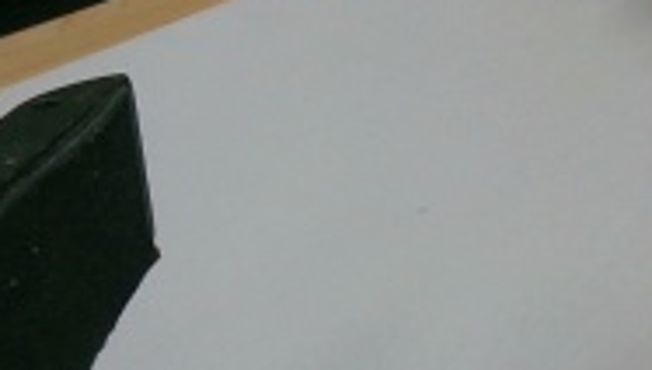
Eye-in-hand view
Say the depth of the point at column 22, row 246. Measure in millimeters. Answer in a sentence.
The range from the camera to the point at column 22, row 246 is 74 mm.
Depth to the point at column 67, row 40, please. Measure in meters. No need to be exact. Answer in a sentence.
The camera is separated from the point at column 67, row 40 by 0.46 m.
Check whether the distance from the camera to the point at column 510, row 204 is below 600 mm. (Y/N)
Y.
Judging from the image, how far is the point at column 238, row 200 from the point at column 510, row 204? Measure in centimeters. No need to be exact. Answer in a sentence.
The real-world distance between the point at column 238, row 200 and the point at column 510, row 204 is approximately 11 cm.
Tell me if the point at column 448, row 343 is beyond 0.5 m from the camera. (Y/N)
N.
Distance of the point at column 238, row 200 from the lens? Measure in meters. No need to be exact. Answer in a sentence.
The point at column 238, row 200 appears at a camera distance of 0.31 m.
